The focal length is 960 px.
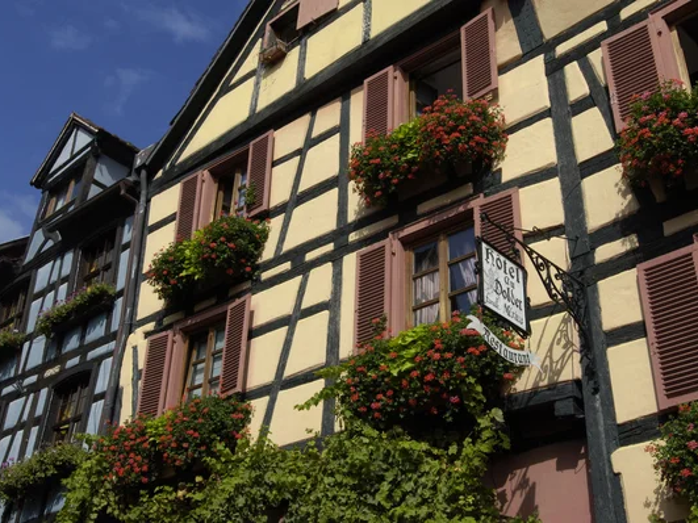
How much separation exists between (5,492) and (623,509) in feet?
29.2

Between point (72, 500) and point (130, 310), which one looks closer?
point (72, 500)

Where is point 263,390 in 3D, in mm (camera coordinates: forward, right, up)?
(10284, -912, -1383)

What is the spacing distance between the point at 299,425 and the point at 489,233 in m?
2.74

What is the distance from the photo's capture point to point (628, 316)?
24.6 ft

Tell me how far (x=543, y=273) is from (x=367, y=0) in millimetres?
5428

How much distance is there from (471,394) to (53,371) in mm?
8057

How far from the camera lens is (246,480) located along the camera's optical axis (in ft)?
29.9

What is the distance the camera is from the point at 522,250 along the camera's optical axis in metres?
8.54

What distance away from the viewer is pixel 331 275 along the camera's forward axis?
406 inches

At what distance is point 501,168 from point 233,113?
527 cm

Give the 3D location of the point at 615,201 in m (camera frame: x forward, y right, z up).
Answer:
(8.05, 2.25, 0.50)

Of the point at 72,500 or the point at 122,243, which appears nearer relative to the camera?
the point at 72,500

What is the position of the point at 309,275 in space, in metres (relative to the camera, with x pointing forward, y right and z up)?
(10.60, -0.43, -0.15)

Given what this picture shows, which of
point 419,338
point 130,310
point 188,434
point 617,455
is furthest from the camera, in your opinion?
point 130,310

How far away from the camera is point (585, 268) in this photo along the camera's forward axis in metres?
8.00

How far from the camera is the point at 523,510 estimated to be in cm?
766

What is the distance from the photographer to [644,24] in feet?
28.1

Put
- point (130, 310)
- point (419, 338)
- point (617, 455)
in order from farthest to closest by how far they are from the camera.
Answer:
point (130, 310)
point (419, 338)
point (617, 455)

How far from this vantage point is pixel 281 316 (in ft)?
34.8

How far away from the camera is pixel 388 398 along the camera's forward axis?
329 inches

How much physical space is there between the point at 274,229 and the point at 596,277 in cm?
466

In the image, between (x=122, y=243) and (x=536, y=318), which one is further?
(x=122, y=243)
